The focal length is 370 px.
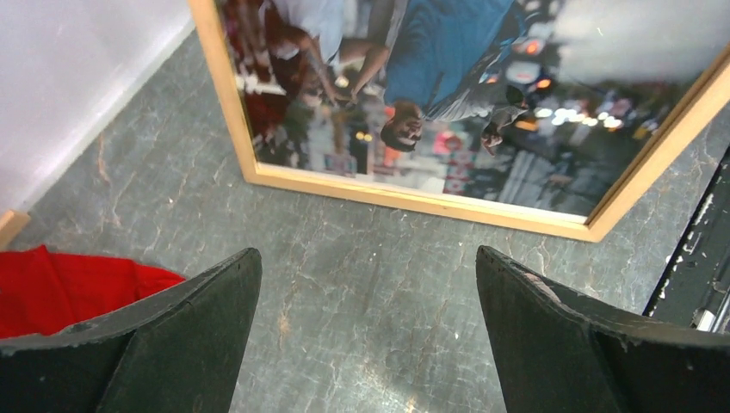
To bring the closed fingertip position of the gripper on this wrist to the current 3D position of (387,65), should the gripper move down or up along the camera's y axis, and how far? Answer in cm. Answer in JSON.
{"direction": "up", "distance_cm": 14.2}

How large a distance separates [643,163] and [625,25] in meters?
0.135

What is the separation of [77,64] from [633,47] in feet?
1.963

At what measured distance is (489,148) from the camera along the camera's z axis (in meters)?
0.371

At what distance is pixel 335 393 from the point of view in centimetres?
41.4

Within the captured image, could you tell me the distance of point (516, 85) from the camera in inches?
12.39

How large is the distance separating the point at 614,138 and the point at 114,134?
600mm

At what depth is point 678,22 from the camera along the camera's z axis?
10.09 inches

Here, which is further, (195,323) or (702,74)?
(702,74)

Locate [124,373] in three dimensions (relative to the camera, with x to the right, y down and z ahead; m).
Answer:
(-0.045, 0.030, 0.067)

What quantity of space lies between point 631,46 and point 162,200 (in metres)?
0.520

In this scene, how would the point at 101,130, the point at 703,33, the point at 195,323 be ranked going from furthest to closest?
the point at 101,130 → the point at 703,33 → the point at 195,323

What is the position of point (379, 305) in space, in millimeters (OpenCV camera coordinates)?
(10, 114, 436)

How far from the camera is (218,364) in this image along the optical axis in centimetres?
10.6

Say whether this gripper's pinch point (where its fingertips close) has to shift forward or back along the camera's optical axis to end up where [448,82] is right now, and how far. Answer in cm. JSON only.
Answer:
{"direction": "forward", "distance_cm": 17.5}

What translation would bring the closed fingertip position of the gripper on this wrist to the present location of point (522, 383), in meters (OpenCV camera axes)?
(0.044, 0.030, -0.047)

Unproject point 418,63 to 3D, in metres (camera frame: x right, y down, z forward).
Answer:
(0.041, -0.123, 0.316)

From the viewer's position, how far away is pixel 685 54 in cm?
27.0

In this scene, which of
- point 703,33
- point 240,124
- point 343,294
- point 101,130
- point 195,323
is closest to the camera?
point 195,323

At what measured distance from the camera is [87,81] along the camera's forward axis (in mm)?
485

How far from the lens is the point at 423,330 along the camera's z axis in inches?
16.78

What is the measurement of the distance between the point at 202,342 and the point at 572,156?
364 millimetres

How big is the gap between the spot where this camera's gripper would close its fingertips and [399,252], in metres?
0.305

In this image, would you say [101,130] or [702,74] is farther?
[101,130]

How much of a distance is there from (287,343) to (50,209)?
1.200 feet

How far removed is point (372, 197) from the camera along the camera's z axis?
454mm

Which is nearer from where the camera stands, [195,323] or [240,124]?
[195,323]
